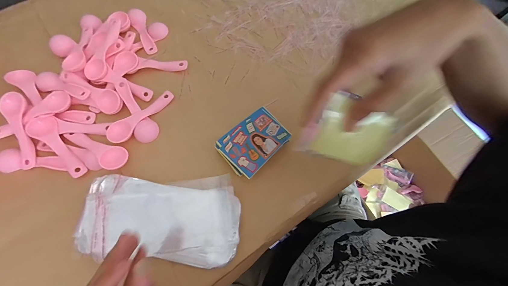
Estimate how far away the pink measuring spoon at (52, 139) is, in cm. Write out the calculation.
Edge pixels: (32, 119), (87, 171)
Physical size parallel to the image plane: about 10.9 cm
Size in the image = sqrt((87 - 32)^2 + (171 - 119)^2) = 76 px
Focal length: about 220 px
Distance = focal length * physical size / size in the image = 220 * 10.9 / 76 = 31.6 cm
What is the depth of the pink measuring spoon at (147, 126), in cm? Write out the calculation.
Edge pixels: (116, 78), (150, 142)
Physical size parallel to the image plane: about 11.3 cm
Size in the image = sqrt((150 - 116)^2 + (142 - 78)^2) = 72 px
Distance = focal length * physical size / size in the image = 220 * 11.3 / 72 = 34.5 cm
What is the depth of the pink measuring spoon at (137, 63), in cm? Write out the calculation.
Edge pixels: (112, 67), (187, 61)
Physical size parallel to the image plane: about 12.5 cm
Size in the image = sqrt((187 - 112)^2 + (67 - 61)^2) = 75 px
Distance = focal length * physical size / size in the image = 220 * 12.5 / 75 = 36.7 cm
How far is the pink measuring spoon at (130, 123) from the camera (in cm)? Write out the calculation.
Edge pixels: (106, 136), (173, 96)
Physical size parallel to the image plane: about 12.3 cm
Size in the image = sqrt((173 - 106)^2 + (136 - 96)^2) = 78 px
Distance = focal length * physical size / size in the image = 220 * 12.3 / 78 = 34.7 cm
